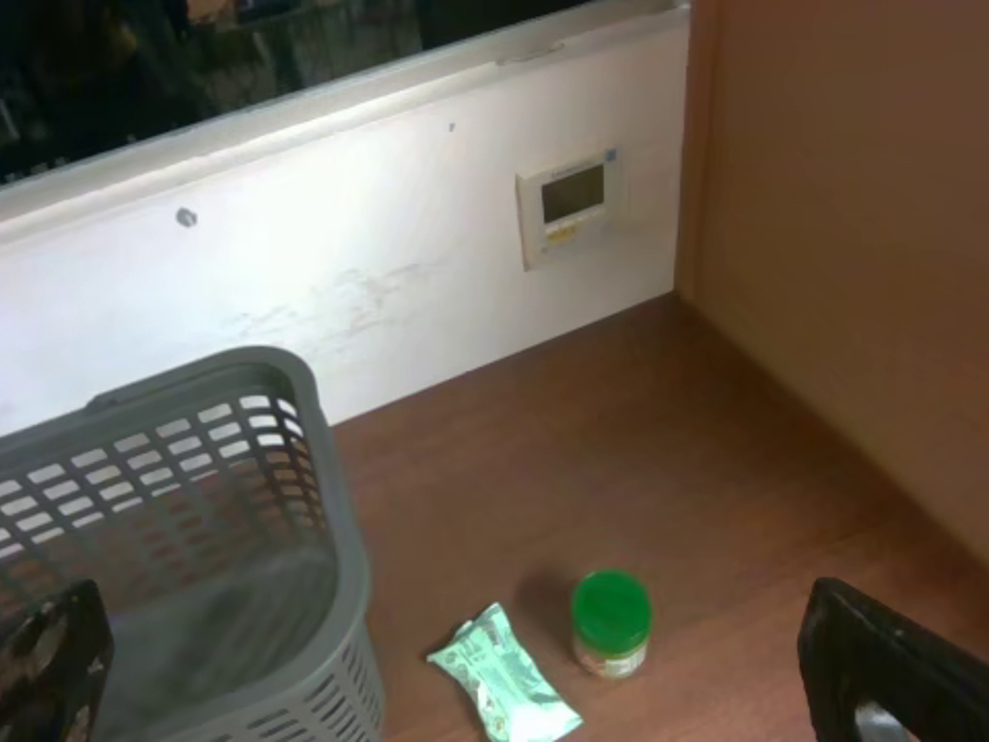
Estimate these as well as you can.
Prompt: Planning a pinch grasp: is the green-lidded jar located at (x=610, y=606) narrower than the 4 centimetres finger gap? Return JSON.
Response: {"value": false}

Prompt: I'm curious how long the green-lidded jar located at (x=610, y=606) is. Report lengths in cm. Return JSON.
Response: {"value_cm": 9.1}

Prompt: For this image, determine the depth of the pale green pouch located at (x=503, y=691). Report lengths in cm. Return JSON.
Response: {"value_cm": 57.5}

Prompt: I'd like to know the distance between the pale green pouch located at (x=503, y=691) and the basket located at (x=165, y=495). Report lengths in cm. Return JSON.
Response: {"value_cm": 35.1}

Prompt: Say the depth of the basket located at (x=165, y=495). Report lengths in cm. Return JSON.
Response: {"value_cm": 61.5}

